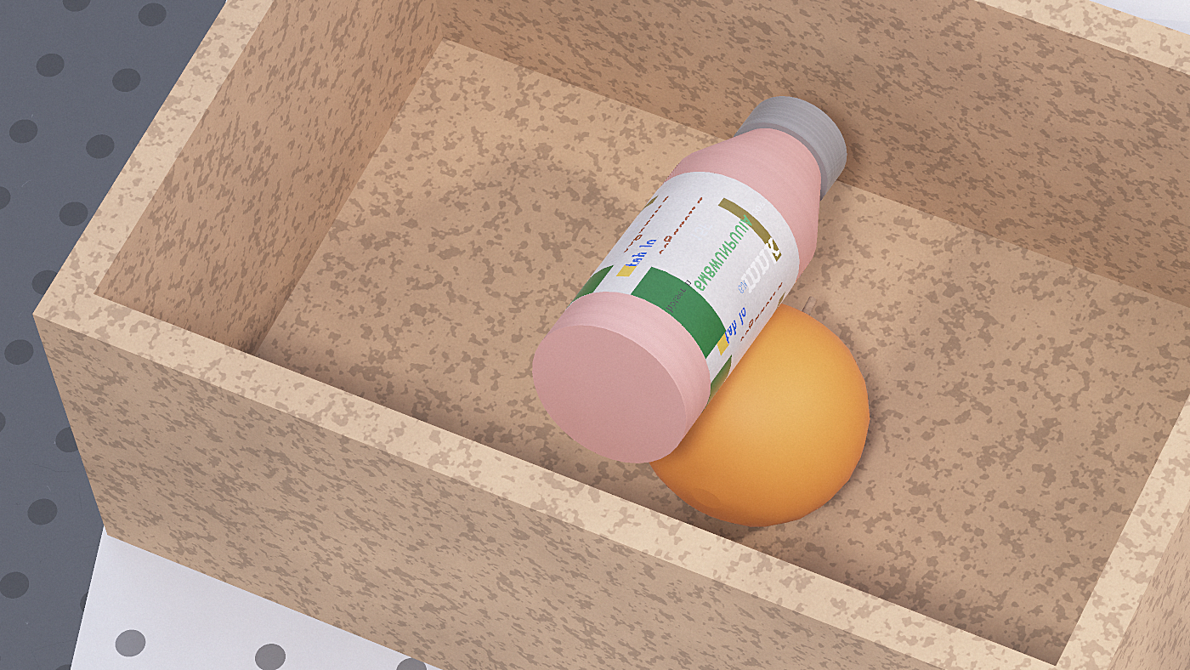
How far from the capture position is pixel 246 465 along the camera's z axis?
1.373m

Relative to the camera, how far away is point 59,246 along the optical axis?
8.537 ft

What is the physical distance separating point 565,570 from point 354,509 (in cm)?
6.6

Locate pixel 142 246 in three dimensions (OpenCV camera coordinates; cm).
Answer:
(-12.1, -2.4, 137.8)

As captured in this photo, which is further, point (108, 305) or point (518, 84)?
point (518, 84)

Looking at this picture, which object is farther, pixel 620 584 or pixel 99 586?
pixel 99 586

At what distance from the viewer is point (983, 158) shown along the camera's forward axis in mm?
1448

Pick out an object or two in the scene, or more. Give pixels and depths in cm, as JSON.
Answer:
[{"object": "bottle", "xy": [690, 285], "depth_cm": 134.8}]

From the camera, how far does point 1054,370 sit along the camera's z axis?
1.457m

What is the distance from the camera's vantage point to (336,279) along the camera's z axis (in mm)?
1493

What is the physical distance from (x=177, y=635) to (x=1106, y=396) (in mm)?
270

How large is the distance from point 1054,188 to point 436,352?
0.184m

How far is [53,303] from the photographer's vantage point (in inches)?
53.44

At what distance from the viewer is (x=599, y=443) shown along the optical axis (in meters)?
1.359

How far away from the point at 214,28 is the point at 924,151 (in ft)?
0.685

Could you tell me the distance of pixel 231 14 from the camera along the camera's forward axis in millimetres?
1401

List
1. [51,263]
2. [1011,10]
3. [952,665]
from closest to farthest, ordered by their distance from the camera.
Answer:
[952,665] → [1011,10] → [51,263]

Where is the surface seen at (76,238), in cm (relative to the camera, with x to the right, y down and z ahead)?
(-26.3, -4.9, 260.4)
